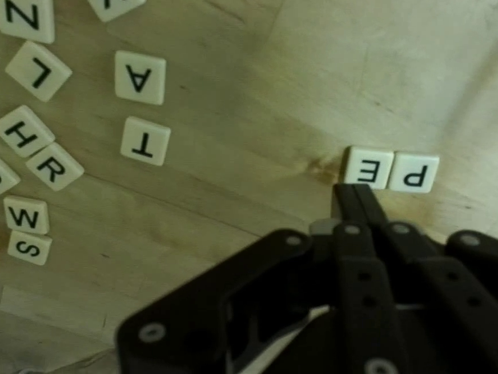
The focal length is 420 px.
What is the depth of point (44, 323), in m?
0.253
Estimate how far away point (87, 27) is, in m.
0.159
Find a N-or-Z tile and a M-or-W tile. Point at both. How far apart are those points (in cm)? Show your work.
N-or-Z tile: pixel (25, 11), depth ≈ 15.2 cm
M-or-W tile: pixel (26, 215), depth ≈ 20.3 cm
Difference across the image ≈ 8.5 cm
Depth difference = 20.3 − 15.2 = 5.1 cm
Straight-line distance = √(difference across the image² + depth difference²) = √(8.5² + 5.1²) = 9.9 cm
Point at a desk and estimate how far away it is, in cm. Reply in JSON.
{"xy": [270, 83], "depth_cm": 16.8}
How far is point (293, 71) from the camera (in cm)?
16.5
